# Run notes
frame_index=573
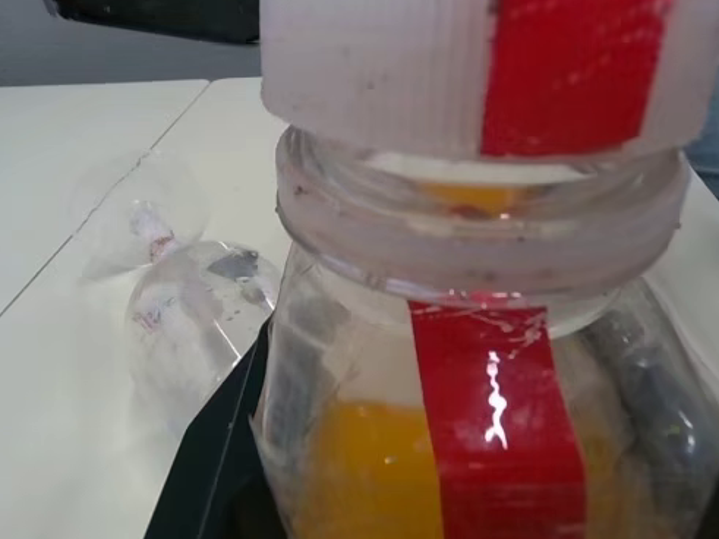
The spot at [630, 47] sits 2.4 inches from the camera.
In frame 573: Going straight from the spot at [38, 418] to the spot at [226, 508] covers 8.9 inches.
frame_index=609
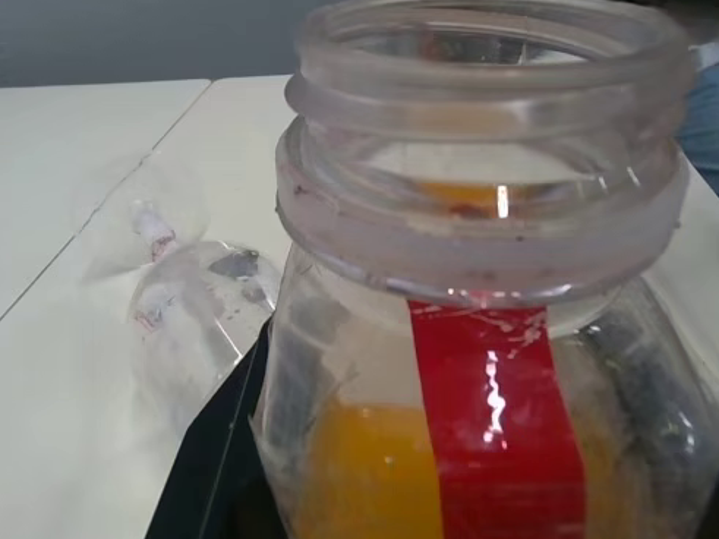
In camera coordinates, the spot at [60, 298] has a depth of 12.5 inches.
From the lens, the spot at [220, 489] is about 2.5 inches away.
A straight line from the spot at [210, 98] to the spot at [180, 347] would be 15.9 inches long.
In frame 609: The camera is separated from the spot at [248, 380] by 2.9 inches.
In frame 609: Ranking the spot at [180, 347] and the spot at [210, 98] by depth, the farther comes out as the spot at [210, 98].
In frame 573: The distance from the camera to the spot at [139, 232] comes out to 12.0 inches.
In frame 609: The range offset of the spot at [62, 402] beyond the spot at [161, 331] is 1.5 inches.
